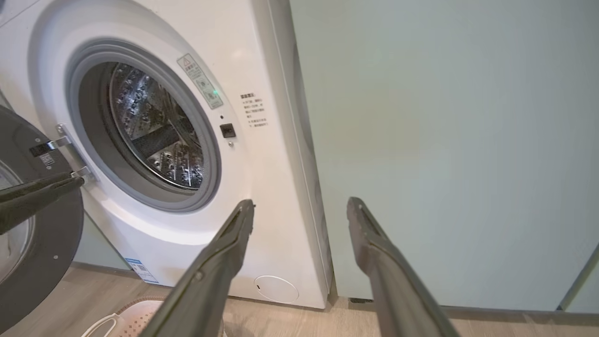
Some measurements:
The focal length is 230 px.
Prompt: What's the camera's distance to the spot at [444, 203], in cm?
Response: ~34.3 centimetres

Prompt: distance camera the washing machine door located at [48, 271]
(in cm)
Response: ~45.5 centimetres

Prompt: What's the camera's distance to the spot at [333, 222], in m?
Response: ~0.408 metres

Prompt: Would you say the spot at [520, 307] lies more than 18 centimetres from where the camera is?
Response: Yes

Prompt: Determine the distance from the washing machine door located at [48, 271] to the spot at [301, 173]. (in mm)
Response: ~584 millimetres

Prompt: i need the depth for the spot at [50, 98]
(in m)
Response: ~0.434 metres

